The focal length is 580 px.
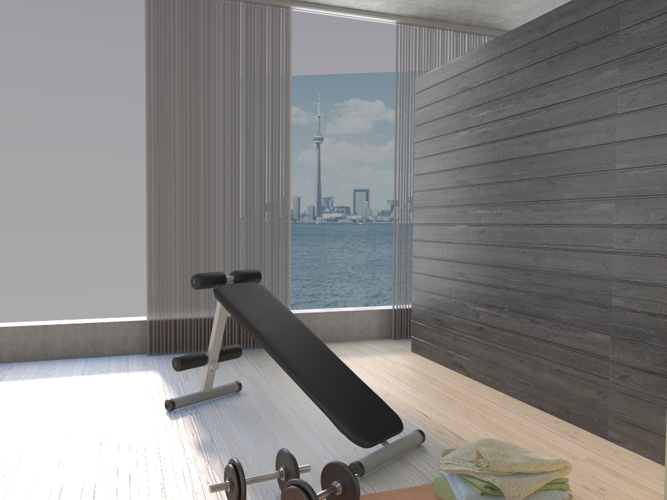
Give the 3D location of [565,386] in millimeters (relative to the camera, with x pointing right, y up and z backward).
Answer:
(1192, -703, -2975)

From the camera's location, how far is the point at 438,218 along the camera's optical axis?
13.7ft

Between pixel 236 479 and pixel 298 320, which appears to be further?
pixel 298 320

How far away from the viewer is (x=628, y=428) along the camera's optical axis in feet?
8.52

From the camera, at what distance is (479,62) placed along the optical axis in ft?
12.0

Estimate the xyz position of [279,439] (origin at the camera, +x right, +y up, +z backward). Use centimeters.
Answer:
(-25, -88, -270)

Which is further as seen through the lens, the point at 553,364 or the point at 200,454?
the point at 553,364

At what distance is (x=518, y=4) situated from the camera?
15.1ft

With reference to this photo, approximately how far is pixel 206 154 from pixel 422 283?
192cm

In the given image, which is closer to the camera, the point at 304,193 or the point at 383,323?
the point at 383,323

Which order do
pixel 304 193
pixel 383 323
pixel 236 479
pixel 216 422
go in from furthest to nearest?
pixel 304 193, pixel 383 323, pixel 216 422, pixel 236 479

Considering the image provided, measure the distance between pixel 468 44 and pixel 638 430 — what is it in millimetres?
3704

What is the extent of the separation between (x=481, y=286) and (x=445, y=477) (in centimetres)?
172

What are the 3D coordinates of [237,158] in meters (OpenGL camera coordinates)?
(-0.75, 0.71, -4.50)

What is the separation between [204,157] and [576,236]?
2.77 m

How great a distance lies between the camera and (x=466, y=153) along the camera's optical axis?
3822mm

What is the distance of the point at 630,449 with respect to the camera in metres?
2.59

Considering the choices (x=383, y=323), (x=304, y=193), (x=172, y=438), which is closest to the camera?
(x=172, y=438)

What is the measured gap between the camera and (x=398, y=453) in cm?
247

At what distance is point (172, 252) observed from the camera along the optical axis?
4369mm

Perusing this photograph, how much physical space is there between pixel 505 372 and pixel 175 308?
2.45 meters

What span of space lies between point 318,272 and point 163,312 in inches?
1190

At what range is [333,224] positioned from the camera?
34.3 meters
